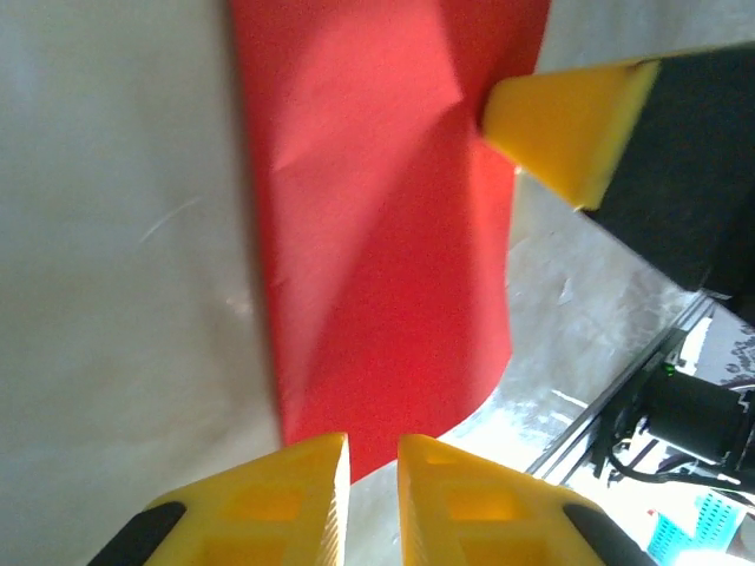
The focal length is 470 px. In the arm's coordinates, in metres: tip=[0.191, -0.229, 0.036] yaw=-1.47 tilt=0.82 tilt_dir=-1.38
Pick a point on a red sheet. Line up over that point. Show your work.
Red sheet: at (383, 195)
Going straight down, the gripper lands at: (298, 405)
Gap right in the picture ≈ 0.027 m
Gap up in the picture ≈ 0.047 m
Picture right, in the arm's axes = (cos(yaw), sin(yaw)) = (cos(-1.47), sin(-1.47)) = (0.101, -0.995)
Picture up, in the arm's axes = (-sin(yaw), cos(yaw)) = (0.995, 0.101)
Move = gap right · picture right + gap up · picture up = 0.027 · (0.101, -0.995) + 0.047 · (0.995, 0.101) = (0.049, -0.022) m
Target = tip + move = (0.191, -0.229) + (0.049, -0.022) = (0.240, -0.251) m
Distance to move = √(0.049² + (-0.022)²) = 0.054 m
Already lined up (within 0.02 m)? 0.054 ≥ 0.02, so no
